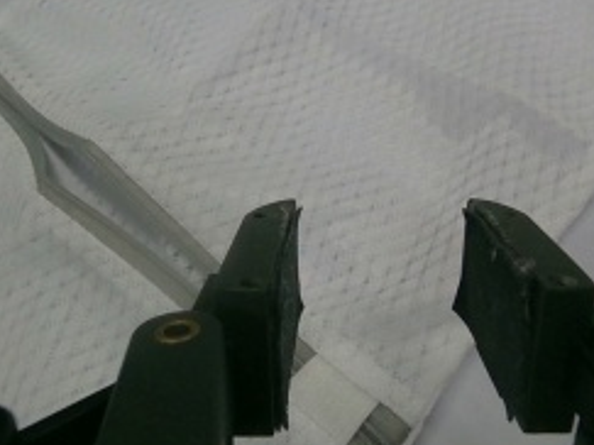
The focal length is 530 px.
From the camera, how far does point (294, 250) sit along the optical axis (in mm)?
98

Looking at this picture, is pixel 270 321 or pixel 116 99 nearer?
pixel 270 321

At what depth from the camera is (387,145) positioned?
0.190 metres

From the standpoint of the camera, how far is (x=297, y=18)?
230mm

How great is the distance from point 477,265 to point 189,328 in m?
0.049

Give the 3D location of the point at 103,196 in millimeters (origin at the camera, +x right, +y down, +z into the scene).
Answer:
(-72, -10, 209)

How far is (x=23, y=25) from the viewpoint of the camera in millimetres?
282

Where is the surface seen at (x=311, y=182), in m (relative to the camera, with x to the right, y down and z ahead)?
(0.006, -0.014, 0.188)

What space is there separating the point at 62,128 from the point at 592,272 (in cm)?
21.0

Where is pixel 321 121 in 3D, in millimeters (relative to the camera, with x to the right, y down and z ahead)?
(10, -38, 201)

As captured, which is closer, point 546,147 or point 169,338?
point 169,338

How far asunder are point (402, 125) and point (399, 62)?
3.1 centimetres

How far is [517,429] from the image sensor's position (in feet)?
0.450

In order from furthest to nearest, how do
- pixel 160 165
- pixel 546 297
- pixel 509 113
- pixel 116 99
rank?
pixel 116 99, pixel 160 165, pixel 509 113, pixel 546 297

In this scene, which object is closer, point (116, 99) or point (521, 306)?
point (521, 306)

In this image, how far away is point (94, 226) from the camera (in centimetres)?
20.0

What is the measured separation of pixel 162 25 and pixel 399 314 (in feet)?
0.582

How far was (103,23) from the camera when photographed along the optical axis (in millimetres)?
267

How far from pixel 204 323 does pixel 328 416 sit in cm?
8.9

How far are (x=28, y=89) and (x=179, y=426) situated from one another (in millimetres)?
241

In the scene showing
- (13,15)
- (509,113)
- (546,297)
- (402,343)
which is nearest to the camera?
(546,297)

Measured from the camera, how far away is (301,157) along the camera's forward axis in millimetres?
195

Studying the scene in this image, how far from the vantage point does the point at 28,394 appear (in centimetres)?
17.8
